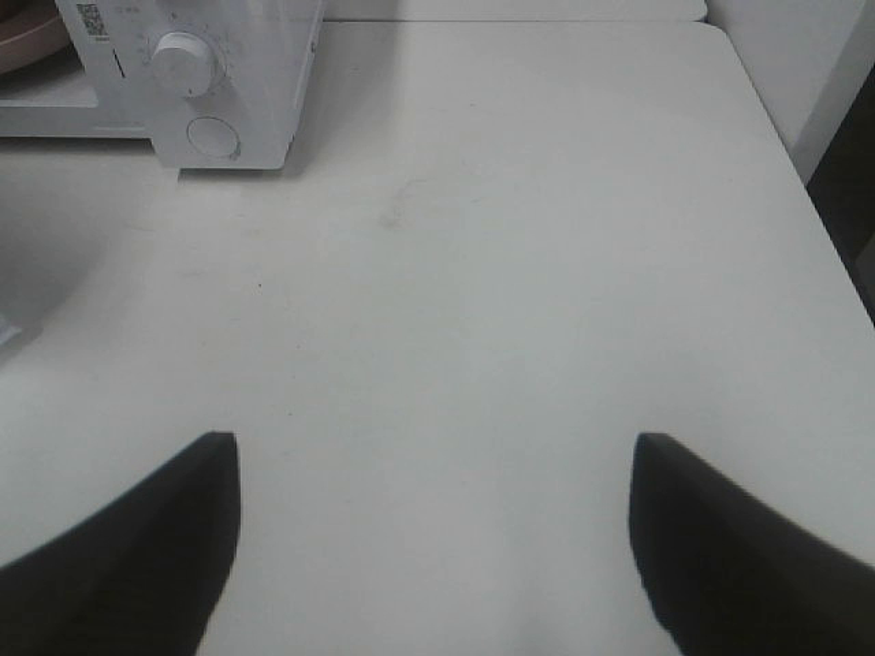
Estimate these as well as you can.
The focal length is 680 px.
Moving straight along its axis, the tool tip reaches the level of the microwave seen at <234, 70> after 37.6 cm.
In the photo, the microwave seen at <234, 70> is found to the left of the gripper.
